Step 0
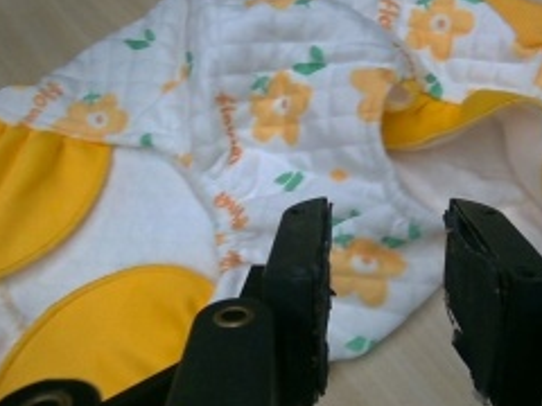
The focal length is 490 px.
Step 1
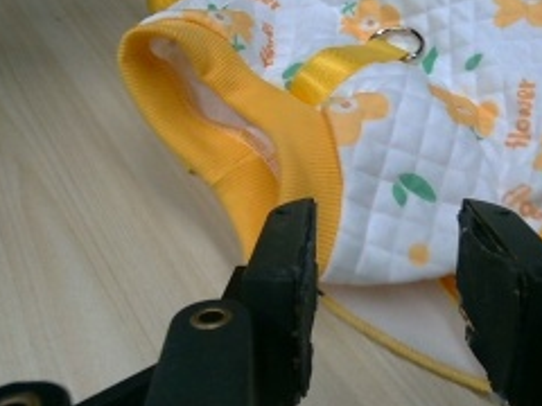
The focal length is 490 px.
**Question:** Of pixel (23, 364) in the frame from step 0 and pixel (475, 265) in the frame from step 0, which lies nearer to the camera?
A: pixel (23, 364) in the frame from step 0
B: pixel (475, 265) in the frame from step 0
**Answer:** B

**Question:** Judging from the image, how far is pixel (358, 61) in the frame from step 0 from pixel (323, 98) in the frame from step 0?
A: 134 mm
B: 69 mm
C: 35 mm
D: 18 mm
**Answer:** D

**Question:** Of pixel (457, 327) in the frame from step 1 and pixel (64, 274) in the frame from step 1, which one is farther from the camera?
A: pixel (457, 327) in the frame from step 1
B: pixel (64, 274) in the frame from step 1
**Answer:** B

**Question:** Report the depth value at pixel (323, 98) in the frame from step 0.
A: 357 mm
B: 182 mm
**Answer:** B

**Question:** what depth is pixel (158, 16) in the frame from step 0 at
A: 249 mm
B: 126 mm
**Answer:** A

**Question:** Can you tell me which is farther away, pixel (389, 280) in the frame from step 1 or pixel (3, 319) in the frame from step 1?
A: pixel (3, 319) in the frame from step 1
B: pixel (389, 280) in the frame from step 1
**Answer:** A

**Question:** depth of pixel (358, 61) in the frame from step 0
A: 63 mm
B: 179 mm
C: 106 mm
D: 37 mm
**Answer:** B

